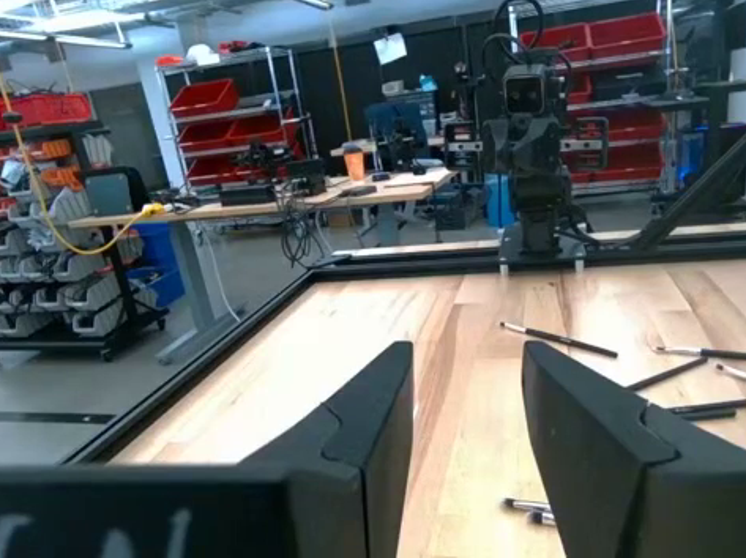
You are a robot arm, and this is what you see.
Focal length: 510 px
lateral correction for the slim brush handle near x=719, y=353 (mm; use signs: + is right)	+261
remaining fingertip advance to the slim brush handle near x=719, y=353 (mm)	319
